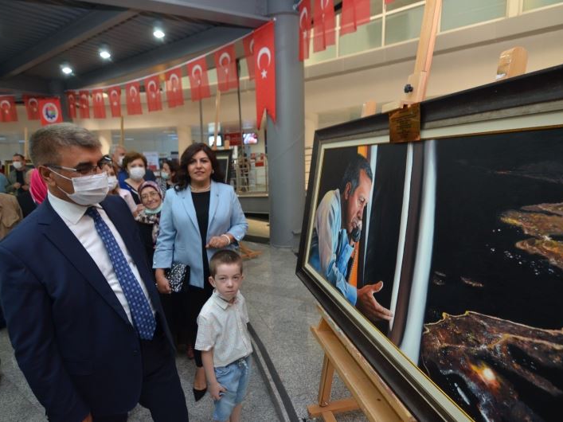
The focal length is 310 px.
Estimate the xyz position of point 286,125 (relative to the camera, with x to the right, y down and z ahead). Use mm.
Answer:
(65, -1323, 4731)

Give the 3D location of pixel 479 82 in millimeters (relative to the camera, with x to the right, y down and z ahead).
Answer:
(4121, -2684, 6582)

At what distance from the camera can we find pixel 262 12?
457 cm

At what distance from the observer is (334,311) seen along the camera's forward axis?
1.28m

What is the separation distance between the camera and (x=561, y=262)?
1.89 feet

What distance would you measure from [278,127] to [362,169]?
3.73m

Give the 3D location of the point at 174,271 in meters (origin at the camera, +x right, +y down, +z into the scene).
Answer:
(-0.68, 0.38, 1.92)

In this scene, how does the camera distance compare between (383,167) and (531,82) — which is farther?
(383,167)

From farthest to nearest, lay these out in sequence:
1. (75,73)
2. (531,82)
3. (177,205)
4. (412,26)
(75,73)
(412,26)
(177,205)
(531,82)

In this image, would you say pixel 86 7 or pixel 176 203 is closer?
pixel 176 203

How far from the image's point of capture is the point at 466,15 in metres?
6.49

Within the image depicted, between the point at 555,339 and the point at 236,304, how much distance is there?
1195 millimetres

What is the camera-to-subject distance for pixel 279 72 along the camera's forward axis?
4597 mm

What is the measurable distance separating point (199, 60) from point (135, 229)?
589 centimetres

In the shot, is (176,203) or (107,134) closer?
(176,203)

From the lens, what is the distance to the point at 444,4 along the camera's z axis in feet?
21.6

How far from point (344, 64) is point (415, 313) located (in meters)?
8.35

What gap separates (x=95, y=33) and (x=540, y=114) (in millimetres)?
7411

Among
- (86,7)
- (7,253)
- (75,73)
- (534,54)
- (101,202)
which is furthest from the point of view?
(75,73)

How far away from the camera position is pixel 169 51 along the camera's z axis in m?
6.89

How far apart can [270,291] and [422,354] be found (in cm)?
282

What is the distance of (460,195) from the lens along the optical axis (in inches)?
30.1

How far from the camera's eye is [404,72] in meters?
7.38
